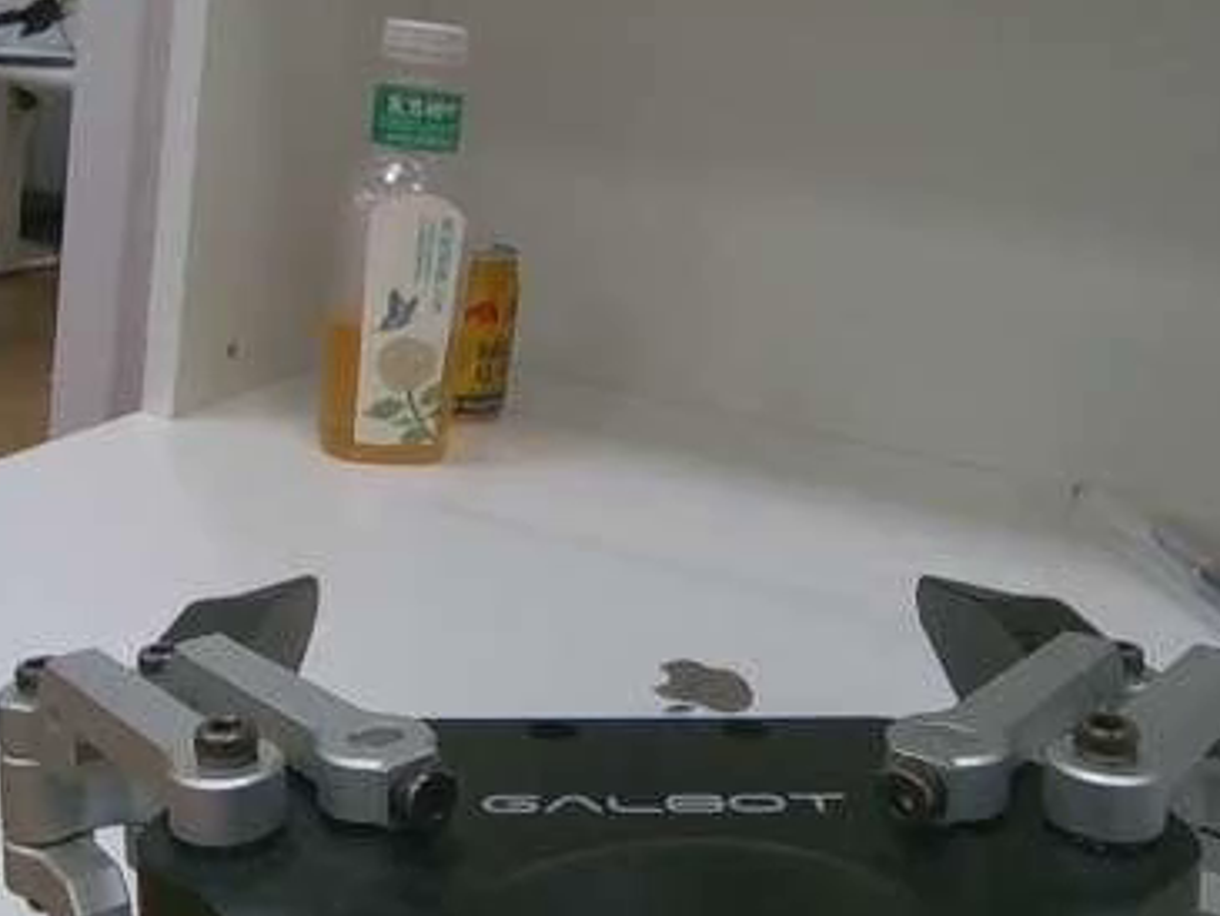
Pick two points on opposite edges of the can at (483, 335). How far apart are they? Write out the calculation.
Real size ≈ 9.3 cm
Edges: (473, 417), (496, 245)
Size in the image = √((496 - 473)² + (417 - 245)²) = 174 px
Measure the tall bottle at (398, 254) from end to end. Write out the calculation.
Real size ≈ 20.3 cm
Edges: (379, 462), (420, 20)
Size in the image = √((420 - 379)² + (462 - 20)²) = 444 px
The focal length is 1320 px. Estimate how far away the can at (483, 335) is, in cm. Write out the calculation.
Distance from the camera = focal length · real size / size in the image = 1320 · 9.3 / 174 = 70.6 cm
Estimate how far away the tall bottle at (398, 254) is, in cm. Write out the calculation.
Distance from the camera = focal length · real size / size in the image = 1320 · 20.3 / 444 = 60.4 cm
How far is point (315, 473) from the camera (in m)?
0.588
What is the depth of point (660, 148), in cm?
78.5
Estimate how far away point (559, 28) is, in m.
0.795
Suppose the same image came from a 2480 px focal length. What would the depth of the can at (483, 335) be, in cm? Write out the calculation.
Distance from the camera = focal length · real size / size in the image = 2480 · 9.3 / 174 = 132.6 cm
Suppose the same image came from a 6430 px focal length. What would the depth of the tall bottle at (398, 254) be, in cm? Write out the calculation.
Distance from the camera = focal length · real size / size in the image = 6430 · 20.3 / 444 = 294.0 cm
